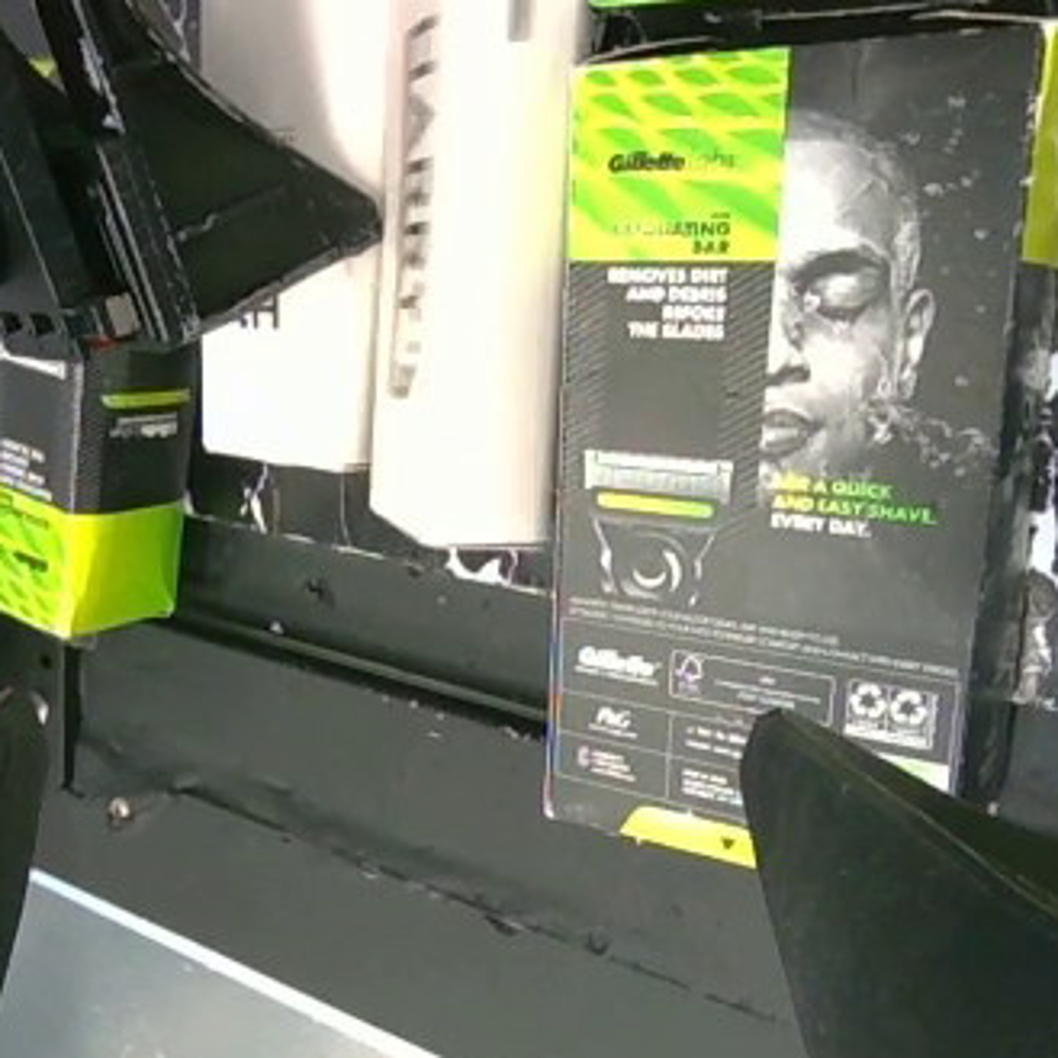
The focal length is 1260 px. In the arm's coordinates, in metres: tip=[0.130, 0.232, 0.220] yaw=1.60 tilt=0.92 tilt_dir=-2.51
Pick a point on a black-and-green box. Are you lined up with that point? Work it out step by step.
Black-and-green box: at (36, 467)
Going straight down, the gripper lands at: (816, 575)
Error right in the image: about -0.255 m
Error up in the image: about 0.014 m
Image right, in the arm's axes = (cos(yaw), sin(yaw)) = (cos(1.60), sin(1.60)) = (-0.029, 1.000)
Image up, in the arm's axes = (-sin(yaw), cos(yaw)) = (-1.000, -0.029)
Move = error right * image right + error up * image up = -0.255 * (-0.029, 1.000) + 0.014 * (-1.000, -0.029) = (-0.007, -0.255) m
New position = tip + move = (0.130, 0.232) + (-0.007, -0.255) = (0.123, -0.023) m
Length of the move = sqrt((-0.007)^2 + (-0.255)^2) = 0.255 m
Lined up (within 0.02 m)? 0.255 >= 0.02, so no
